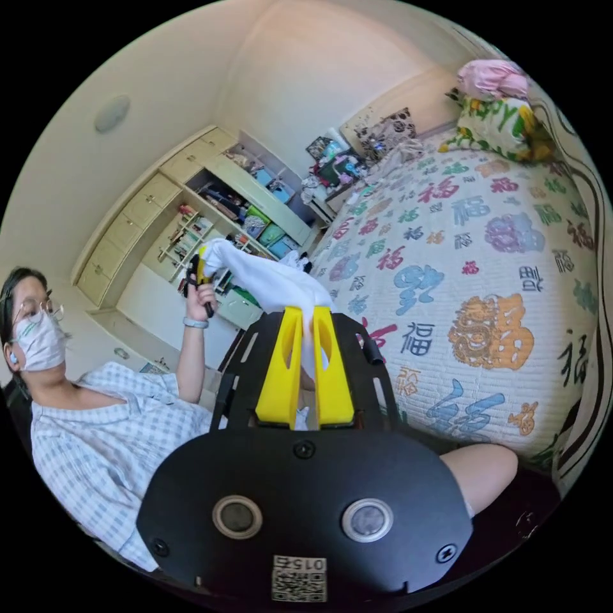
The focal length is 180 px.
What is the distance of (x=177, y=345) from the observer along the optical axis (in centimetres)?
277.9

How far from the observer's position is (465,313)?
1.072 ft

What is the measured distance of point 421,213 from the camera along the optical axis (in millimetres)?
623

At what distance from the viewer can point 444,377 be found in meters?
0.299

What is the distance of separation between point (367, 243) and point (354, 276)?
22.8 centimetres

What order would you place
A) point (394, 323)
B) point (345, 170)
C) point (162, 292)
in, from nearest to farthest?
point (394, 323)
point (345, 170)
point (162, 292)

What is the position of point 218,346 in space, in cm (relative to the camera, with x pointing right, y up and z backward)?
(-167.5, -69.4, -325.5)

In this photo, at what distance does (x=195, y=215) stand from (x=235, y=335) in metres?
2.421

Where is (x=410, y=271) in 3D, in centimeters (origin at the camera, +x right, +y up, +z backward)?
(35.9, 13.4, -53.2)

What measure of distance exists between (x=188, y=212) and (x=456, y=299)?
3.682 meters

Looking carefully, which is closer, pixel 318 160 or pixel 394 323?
pixel 394 323

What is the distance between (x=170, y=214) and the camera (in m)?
2.332

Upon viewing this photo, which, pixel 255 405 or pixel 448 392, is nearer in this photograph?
pixel 255 405

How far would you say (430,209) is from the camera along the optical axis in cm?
58.9

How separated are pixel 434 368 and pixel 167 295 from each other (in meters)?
3.548

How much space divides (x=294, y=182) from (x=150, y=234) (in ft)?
8.848

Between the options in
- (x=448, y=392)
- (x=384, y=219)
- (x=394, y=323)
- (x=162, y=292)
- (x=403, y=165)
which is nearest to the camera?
(x=448, y=392)

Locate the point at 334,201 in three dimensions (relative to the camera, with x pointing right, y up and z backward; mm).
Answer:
(433, 1496, -2171)

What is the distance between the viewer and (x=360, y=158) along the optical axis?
1686 mm

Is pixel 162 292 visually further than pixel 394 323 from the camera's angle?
Yes

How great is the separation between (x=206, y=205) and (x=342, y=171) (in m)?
2.142

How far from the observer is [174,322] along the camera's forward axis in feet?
8.937

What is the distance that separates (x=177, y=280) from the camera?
8.798ft
